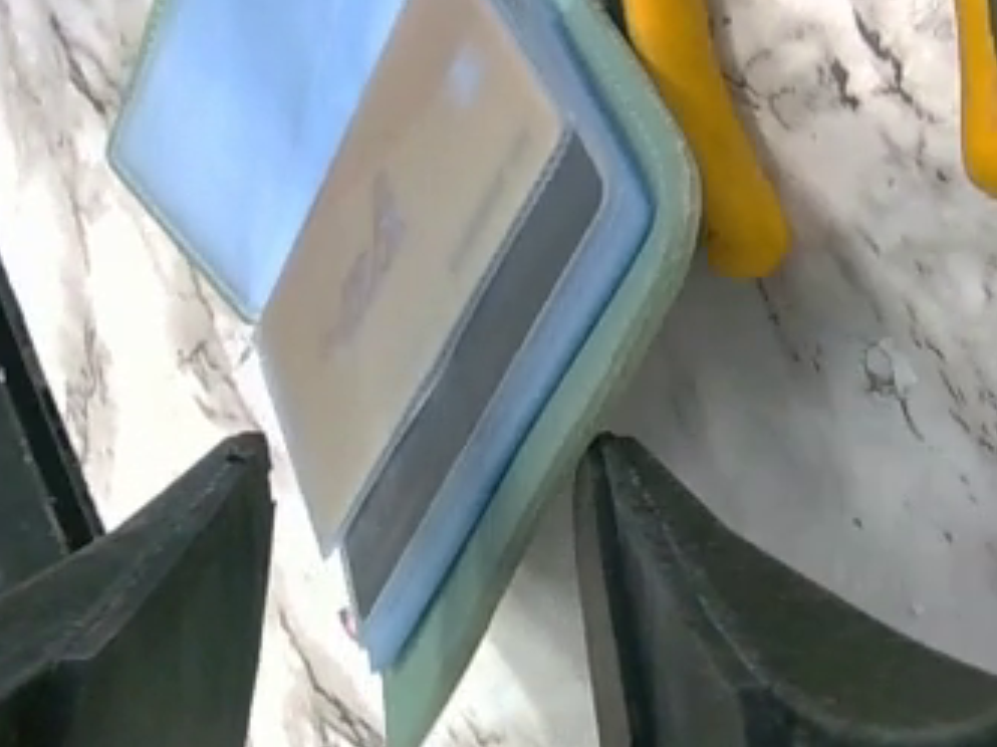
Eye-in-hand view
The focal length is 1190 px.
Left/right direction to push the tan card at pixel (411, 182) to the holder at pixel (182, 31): left.
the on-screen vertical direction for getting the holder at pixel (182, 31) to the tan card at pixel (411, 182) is down
